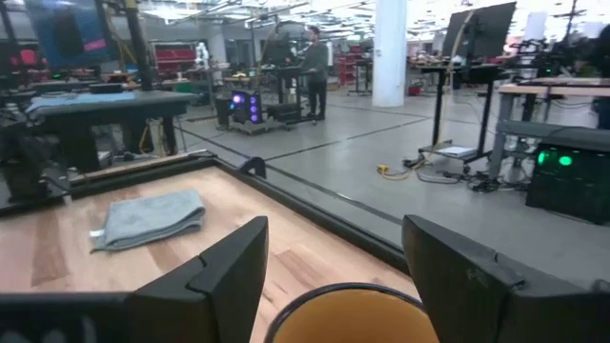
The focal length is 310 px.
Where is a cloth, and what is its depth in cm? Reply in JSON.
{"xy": [145, 219], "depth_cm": 49.5}
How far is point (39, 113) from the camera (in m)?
0.872
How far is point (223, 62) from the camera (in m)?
5.241
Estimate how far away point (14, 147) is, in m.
0.540
